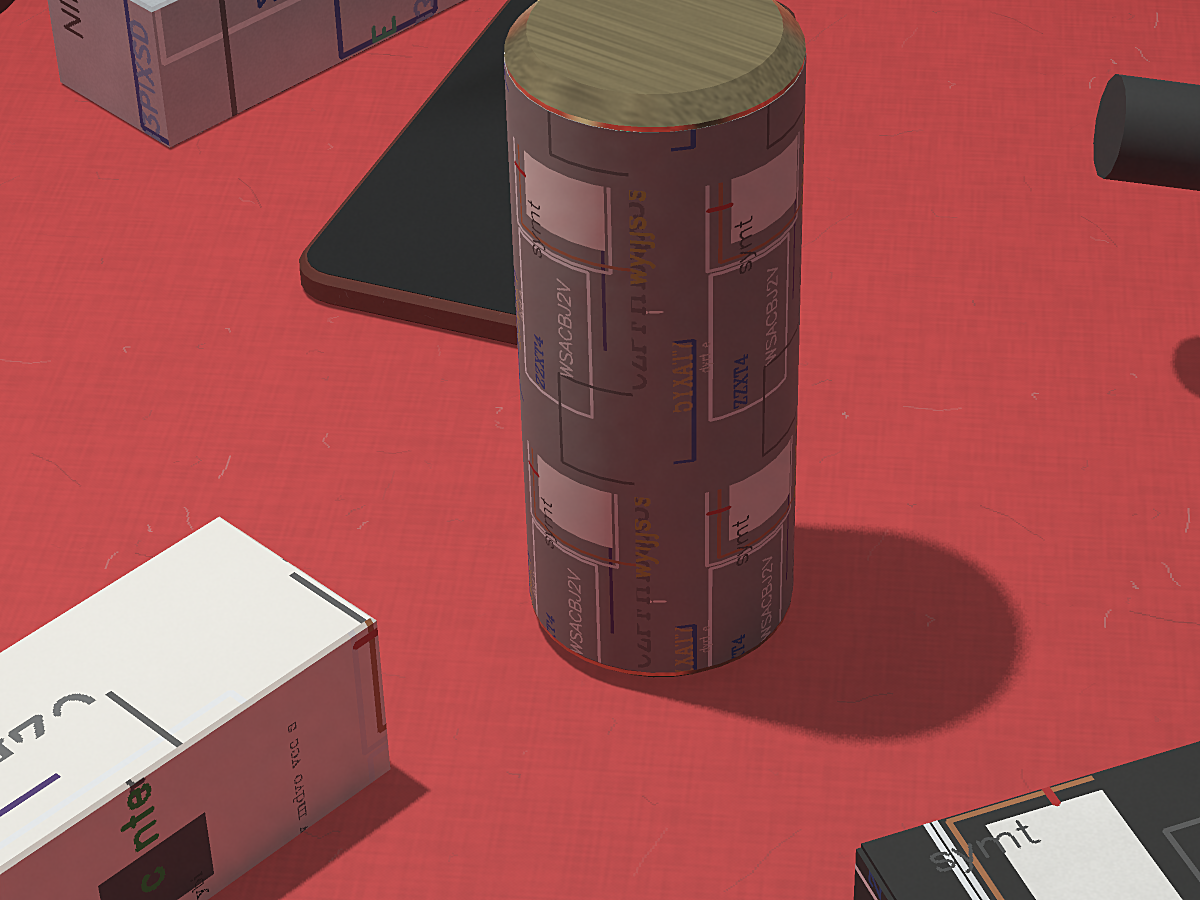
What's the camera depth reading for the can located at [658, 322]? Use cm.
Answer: About 52.8 centimeters.
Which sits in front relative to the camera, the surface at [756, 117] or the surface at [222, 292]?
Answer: The surface at [756, 117].
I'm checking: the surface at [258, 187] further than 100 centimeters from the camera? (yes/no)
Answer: No.
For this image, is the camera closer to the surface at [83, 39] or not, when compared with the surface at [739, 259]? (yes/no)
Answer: No.
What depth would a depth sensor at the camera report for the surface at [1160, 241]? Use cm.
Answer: About 70.0 centimeters.
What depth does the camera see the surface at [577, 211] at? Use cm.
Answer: About 51.8 centimeters.
